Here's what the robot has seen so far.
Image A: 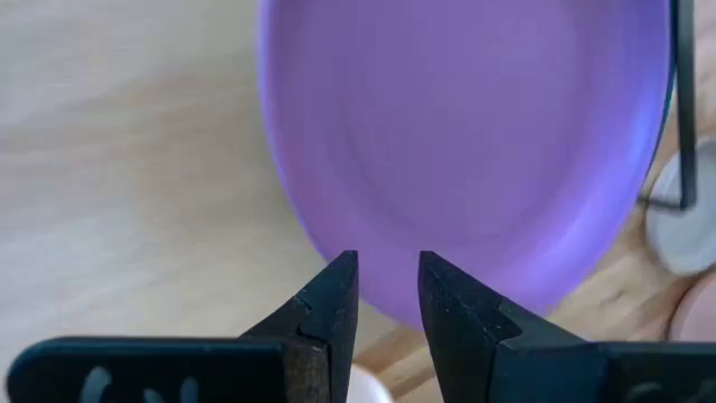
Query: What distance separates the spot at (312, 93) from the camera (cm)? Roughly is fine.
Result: 13
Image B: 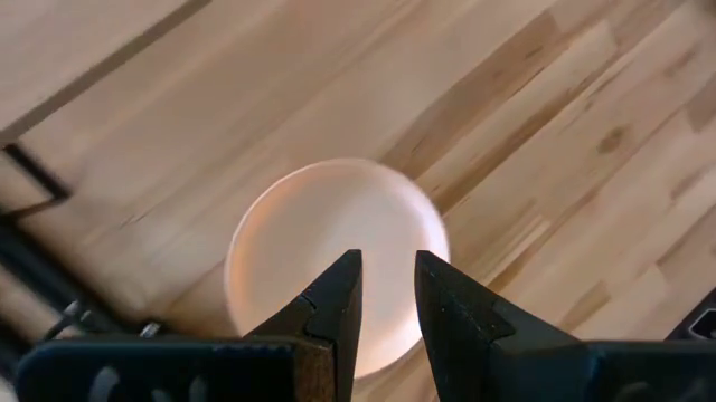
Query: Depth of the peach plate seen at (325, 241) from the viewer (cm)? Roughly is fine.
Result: 31
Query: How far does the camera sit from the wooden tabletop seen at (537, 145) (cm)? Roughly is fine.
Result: 35
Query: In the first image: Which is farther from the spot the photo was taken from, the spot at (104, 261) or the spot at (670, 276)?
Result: spot at (670, 276)
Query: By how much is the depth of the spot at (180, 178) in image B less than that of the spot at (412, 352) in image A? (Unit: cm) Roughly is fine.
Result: 11
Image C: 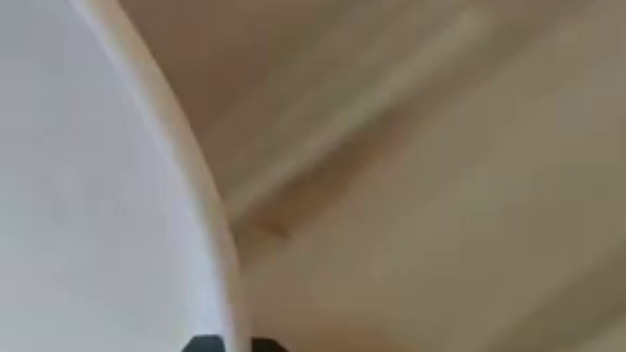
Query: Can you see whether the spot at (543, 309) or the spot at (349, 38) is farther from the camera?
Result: spot at (543, 309)
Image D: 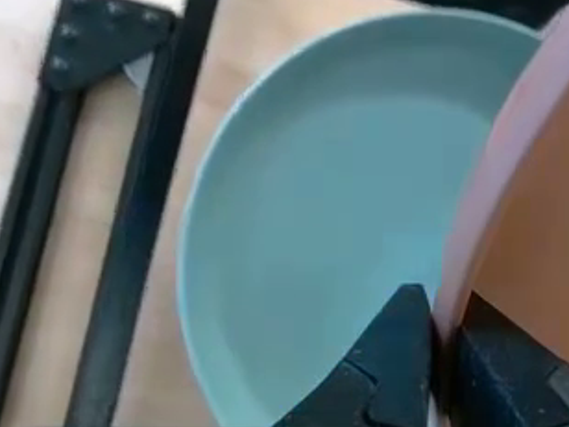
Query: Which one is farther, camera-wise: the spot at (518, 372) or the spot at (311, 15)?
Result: spot at (311, 15)
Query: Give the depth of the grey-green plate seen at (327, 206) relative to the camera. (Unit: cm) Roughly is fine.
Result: 22
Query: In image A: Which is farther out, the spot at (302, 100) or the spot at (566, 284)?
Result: spot at (566, 284)
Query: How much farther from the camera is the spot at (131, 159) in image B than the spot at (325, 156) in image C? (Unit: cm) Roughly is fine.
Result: 5
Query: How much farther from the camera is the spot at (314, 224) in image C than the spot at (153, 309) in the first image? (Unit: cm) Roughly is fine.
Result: 7
